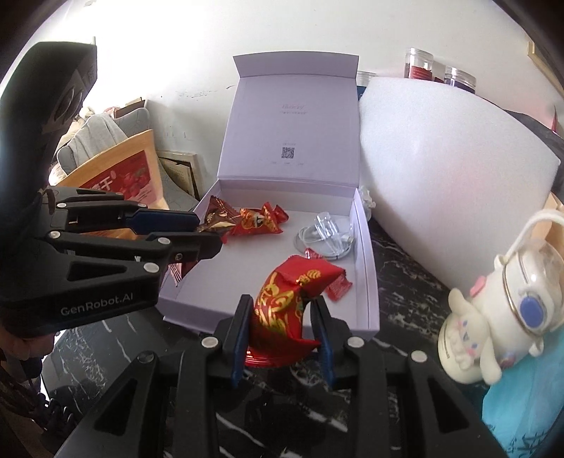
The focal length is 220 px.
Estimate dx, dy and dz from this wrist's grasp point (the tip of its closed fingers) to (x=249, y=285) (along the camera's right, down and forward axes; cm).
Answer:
(-3.8, 1.4, 12.5)

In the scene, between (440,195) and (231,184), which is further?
(231,184)

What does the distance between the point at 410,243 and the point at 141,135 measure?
367 mm

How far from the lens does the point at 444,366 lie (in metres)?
0.155

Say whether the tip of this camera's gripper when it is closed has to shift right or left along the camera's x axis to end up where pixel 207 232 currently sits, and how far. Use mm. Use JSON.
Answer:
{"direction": "left", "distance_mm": 50}

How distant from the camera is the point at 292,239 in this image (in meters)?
0.305

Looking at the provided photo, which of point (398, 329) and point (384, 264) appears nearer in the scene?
point (398, 329)

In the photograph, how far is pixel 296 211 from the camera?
349mm

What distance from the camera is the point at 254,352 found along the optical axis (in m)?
0.096

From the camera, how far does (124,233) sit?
183 mm

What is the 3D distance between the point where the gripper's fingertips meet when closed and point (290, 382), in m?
0.106

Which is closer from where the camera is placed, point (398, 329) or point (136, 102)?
point (398, 329)

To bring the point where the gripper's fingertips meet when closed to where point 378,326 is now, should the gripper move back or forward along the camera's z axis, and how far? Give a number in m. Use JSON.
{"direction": "forward", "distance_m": 0.025}

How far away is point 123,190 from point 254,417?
0.258 metres

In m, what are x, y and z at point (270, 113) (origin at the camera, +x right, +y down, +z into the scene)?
(-0.017, -0.220, 0.318)

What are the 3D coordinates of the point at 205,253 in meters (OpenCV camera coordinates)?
(-0.050, 0.007, 0.138)

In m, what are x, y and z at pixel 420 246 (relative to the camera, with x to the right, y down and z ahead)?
(0.196, 0.004, 0.259)

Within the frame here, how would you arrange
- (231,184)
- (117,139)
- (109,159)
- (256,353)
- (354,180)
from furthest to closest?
(117,139) > (231,184) > (354,180) > (109,159) > (256,353)

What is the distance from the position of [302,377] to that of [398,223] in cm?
24.2

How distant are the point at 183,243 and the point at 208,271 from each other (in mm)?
159

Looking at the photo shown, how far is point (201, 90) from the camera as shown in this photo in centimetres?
58.6

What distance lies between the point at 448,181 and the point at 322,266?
0.224m

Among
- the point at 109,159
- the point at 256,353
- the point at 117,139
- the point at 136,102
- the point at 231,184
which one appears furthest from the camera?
the point at 136,102

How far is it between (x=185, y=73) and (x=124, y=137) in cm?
36.0

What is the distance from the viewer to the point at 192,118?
2.263ft

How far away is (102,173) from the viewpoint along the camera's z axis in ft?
0.518

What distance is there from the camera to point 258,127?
320mm
